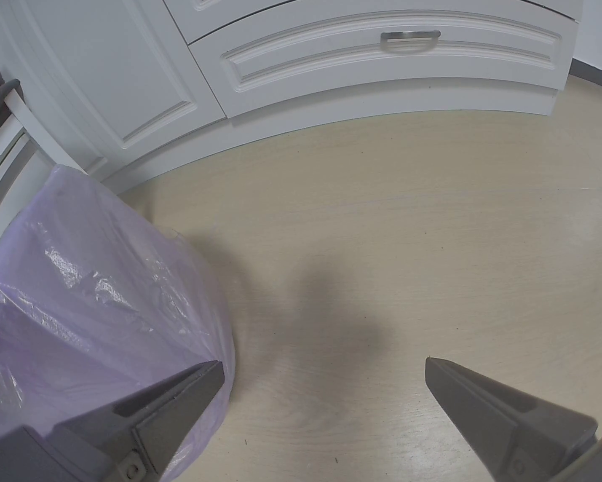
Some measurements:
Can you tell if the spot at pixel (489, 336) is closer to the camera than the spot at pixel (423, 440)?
no

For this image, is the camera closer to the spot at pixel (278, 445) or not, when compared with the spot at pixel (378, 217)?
yes

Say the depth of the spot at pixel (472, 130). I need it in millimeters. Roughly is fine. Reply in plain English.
About 332 millimetres.

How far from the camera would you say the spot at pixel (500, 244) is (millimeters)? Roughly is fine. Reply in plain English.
Close to 210 millimetres.

